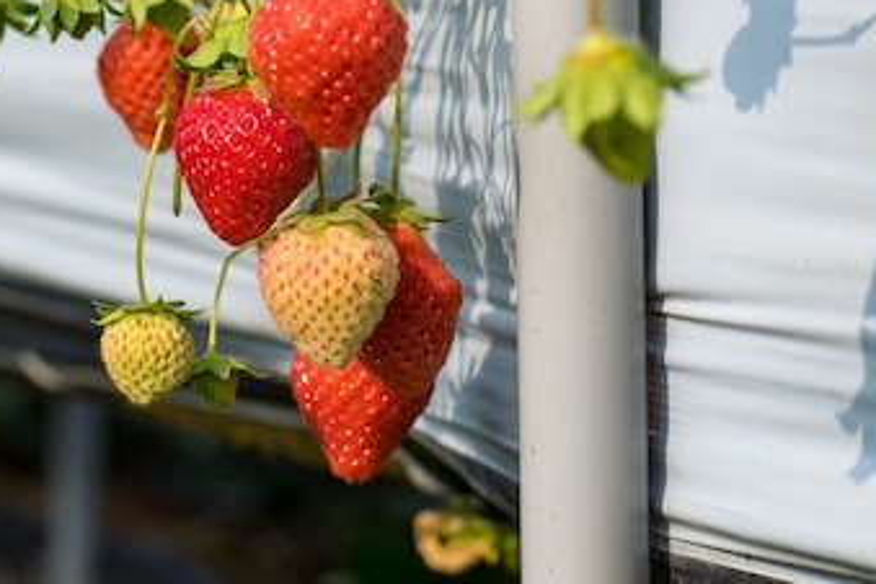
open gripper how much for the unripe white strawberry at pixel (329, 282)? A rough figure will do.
30mm
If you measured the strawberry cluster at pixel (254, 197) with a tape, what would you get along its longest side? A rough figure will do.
110mm
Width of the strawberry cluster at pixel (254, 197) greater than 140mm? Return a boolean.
False
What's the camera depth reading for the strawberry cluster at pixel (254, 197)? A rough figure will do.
739mm
